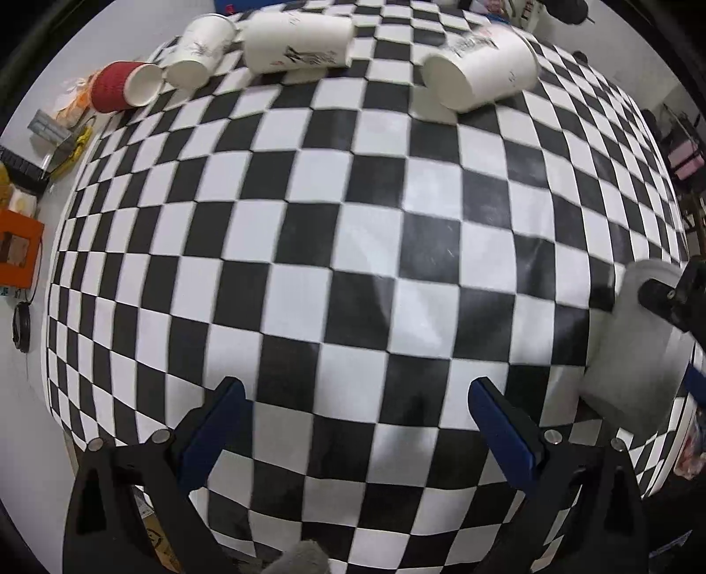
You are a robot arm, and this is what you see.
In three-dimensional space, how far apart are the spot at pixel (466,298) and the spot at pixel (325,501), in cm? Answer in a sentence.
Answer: The direct distance between the spot at pixel (466,298) and the spot at pixel (325,501) works out to 15.9 cm.
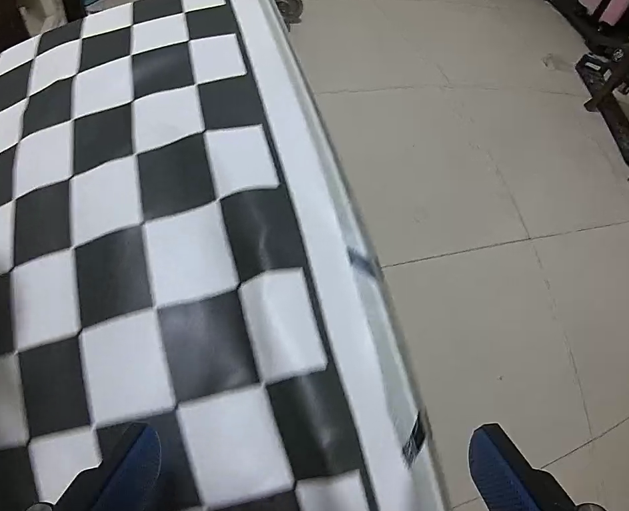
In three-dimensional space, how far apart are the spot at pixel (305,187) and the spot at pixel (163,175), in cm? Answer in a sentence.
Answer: The direct distance between the spot at pixel (305,187) and the spot at pixel (163,175) works out to 7.5 cm.
